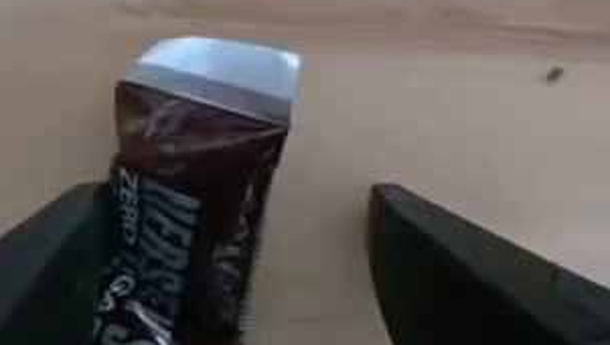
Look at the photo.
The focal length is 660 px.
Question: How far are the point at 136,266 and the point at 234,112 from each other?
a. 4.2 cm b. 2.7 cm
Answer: b.

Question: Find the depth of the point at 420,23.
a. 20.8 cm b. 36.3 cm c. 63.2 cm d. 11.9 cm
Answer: d.

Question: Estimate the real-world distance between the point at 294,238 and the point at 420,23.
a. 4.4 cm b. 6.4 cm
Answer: a.

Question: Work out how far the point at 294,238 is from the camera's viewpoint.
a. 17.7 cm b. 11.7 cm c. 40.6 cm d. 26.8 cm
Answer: b.

